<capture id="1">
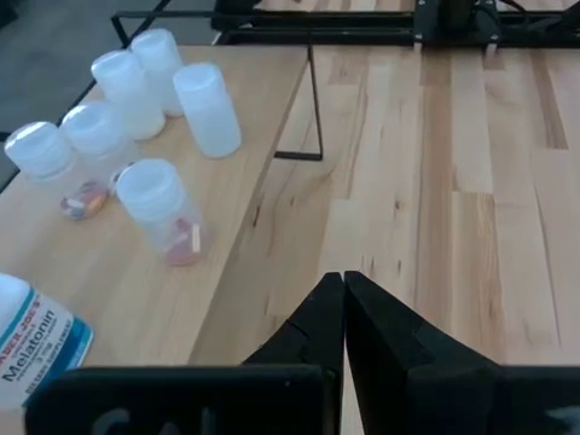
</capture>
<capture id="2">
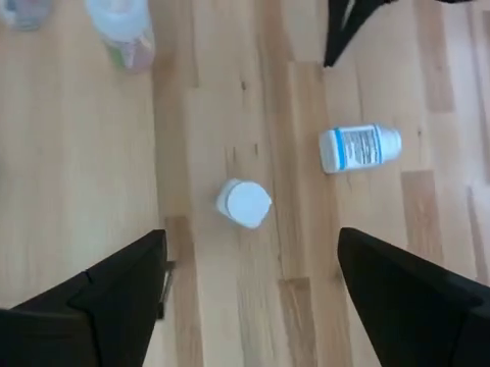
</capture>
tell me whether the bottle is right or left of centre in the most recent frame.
right
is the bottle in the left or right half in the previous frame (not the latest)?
left
